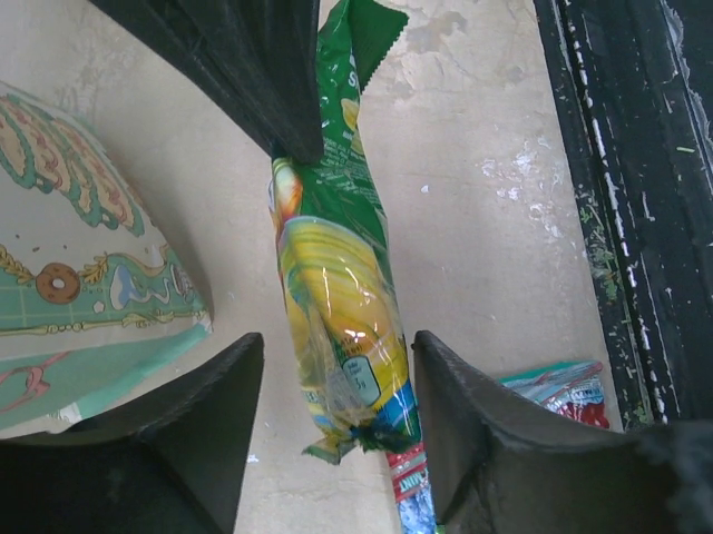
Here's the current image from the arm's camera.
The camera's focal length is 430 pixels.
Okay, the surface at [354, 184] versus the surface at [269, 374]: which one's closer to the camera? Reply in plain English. Comparing how far the surface at [354, 184] and the surface at [269, 374] are from the camera, the nearer is the surface at [354, 184].
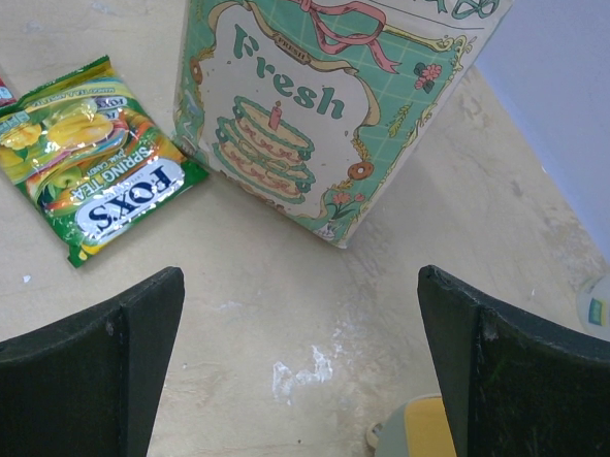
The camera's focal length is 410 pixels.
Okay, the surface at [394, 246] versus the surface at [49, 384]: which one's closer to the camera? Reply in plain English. Comparing how far the surface at [394, 246] and the surface at [49, 384] are from the camera, the nearer is the surface at [49, 384].
